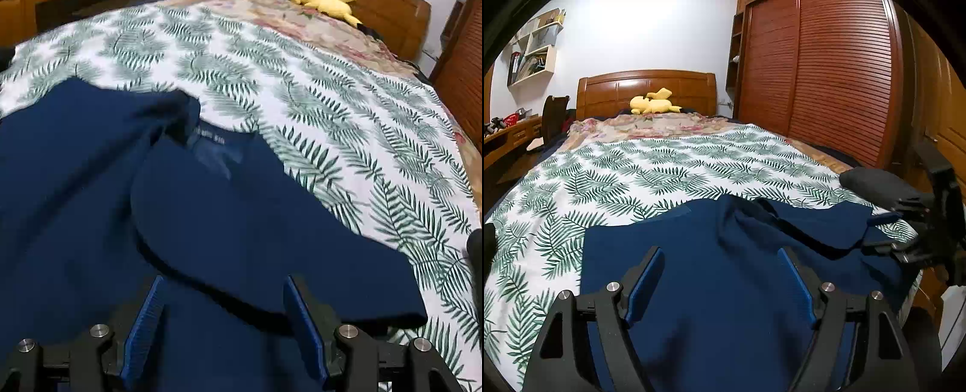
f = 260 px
In this image, the depth of the spot at (262, 11) is roughly 119.8 cm.
From where the picture was taken, the spot at (437, 202) is about 36.9 cm away.
The camera sees the spot at (415, 216) at a depth of 33.6 cm.
Of the spot at (359, 168) and the spot at (399, 117), the one sitting further away is the spot at (399, 117).
From the look of it, the spot at (361, 98) is 56.7 cm from the camera.
The vector from the spot at (359, 168) to the spot at (399, 117) has a length of 31.0 cm.
The estimated depth of the spot at (426, 261) from the camera is 28.2 cm.
